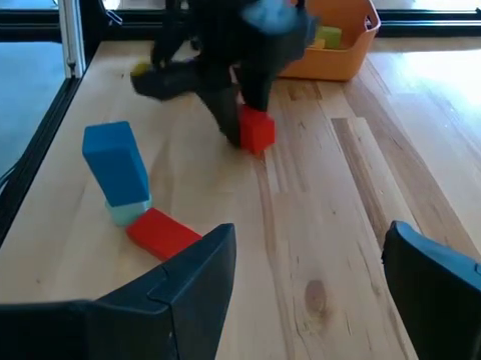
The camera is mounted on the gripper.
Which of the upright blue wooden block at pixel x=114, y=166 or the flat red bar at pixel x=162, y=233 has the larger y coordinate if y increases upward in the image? the upright blue wooden block
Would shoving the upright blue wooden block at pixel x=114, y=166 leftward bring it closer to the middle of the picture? no
